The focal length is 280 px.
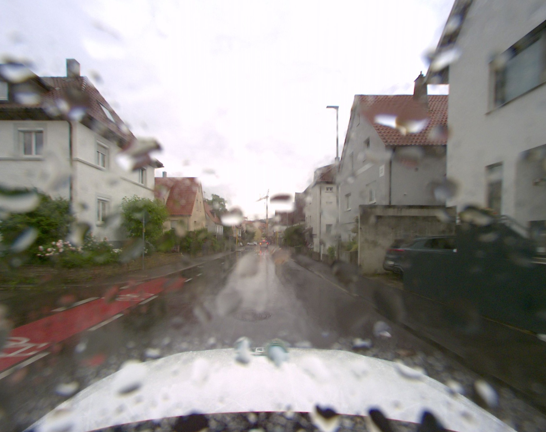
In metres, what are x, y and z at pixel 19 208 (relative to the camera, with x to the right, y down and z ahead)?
(-9.49, -0.27, 9.99)

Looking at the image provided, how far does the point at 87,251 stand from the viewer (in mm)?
10773

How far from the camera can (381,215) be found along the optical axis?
11101 mm

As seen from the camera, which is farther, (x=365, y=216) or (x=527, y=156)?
(x=365, y=216)

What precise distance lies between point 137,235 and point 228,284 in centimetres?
841

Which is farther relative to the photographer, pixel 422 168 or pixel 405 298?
pixel 422 168

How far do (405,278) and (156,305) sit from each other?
43.3 ft

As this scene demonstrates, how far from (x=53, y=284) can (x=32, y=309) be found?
1.58 meters

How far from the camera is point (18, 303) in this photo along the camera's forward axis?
8.97 m

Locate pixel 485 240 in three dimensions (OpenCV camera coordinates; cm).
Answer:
(449, 53, 618)

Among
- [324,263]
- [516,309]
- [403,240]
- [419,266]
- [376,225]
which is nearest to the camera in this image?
[516,309]

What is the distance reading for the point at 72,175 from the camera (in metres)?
12.4

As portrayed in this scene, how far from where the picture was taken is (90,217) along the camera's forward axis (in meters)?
13.3

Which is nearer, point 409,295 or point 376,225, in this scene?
point 409,295

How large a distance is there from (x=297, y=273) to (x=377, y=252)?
2085 cm

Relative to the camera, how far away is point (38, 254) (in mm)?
10328

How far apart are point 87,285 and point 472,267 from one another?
11.1 m

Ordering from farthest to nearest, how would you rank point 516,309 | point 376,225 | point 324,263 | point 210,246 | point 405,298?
point 210,246 > point 324,263 > point 376,225 > point 405,298 > point 516,309

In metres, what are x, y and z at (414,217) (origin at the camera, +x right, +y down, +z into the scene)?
(5.76, 0.08, 11.86)

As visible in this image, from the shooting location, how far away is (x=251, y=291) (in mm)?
8338

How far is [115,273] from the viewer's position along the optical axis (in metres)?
11.4

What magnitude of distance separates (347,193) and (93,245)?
53.8ft

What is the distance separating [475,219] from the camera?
6249 millimetres
